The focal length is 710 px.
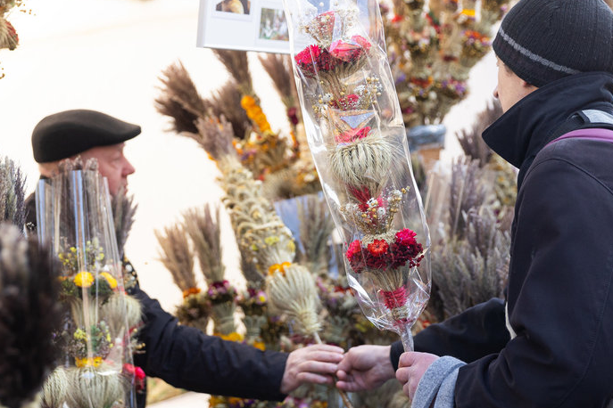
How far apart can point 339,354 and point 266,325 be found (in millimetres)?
685

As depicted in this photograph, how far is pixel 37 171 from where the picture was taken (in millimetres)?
2286

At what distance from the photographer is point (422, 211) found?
162 centimetres

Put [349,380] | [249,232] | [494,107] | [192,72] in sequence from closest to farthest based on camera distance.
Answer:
[349,380] → [249,232] → [494,107] → [192,72]

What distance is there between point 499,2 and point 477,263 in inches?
67.2

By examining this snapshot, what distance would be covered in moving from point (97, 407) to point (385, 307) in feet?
2.18

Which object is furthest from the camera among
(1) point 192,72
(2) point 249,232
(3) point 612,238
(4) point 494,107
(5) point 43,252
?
(1) point 192,72

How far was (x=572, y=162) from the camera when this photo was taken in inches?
46.7

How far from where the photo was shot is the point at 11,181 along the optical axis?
4.60 feet

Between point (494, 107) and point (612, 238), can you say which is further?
point (494, 107)

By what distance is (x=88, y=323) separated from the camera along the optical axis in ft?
5.14

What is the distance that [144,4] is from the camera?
155 inches

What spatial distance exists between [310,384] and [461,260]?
0.83 m

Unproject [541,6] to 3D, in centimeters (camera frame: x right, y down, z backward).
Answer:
(45, -38, -136)

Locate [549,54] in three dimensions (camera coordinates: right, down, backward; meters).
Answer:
(0.46, -0.29, -1.34)

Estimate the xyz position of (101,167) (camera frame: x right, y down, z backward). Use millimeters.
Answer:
(-661, -116, -2298)

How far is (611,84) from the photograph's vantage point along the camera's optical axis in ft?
4.55

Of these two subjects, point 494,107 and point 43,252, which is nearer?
point 43,252

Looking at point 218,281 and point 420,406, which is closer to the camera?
point 420,406

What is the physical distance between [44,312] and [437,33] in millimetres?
2817

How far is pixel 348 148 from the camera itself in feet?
5.01

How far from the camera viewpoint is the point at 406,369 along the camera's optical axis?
4.90ft

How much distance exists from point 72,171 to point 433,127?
6.46 ft
